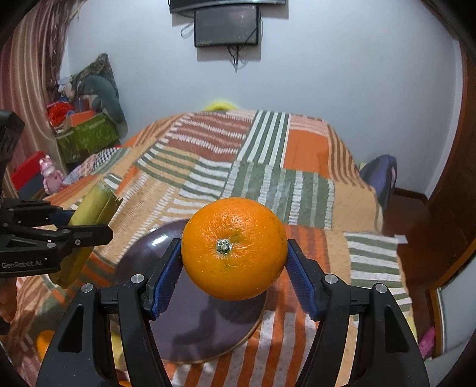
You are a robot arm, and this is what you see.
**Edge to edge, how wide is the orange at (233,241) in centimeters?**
6.1 centimetres

